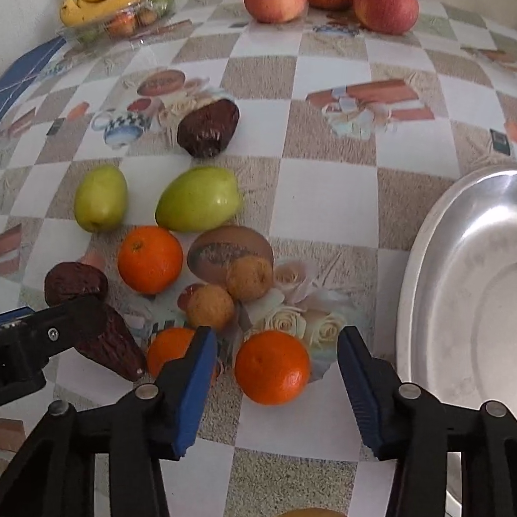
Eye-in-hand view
Measure the width of the large orange seen at (271, 365) from the image. I need it in inches. Digits only. 1.3
